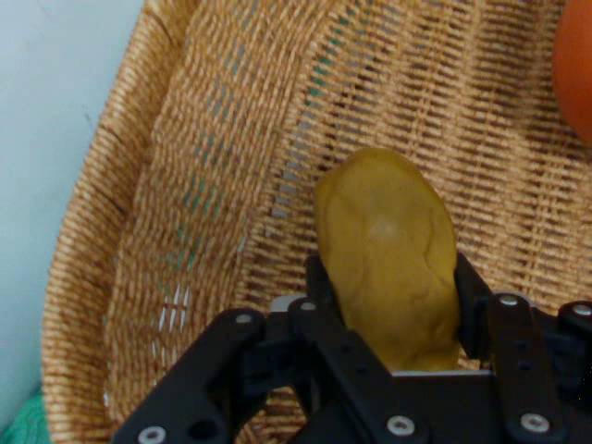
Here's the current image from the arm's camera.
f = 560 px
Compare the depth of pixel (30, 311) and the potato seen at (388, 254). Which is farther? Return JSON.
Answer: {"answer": "pixel (30, 311)"}
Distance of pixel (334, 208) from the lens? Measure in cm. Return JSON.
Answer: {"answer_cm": 18}
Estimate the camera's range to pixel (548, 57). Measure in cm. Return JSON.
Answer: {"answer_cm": 26}
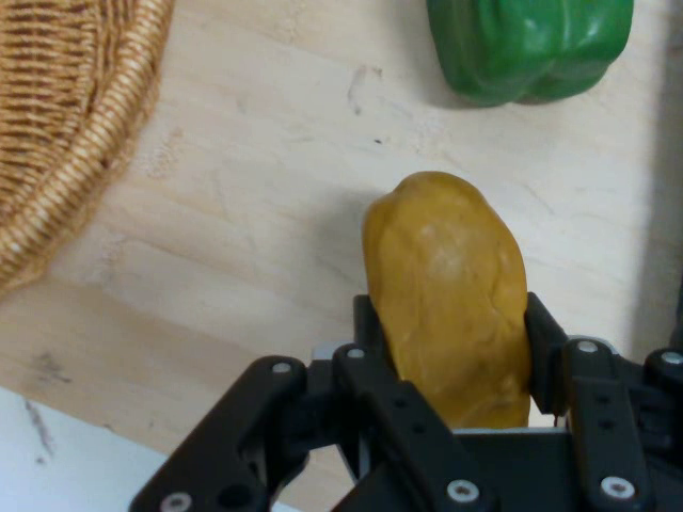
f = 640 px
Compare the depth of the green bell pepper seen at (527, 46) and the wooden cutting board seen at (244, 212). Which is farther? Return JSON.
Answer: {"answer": "wooden cutting board"}
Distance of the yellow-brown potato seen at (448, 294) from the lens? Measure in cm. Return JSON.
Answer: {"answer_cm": 17}
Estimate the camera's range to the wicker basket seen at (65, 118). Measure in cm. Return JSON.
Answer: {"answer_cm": 25}
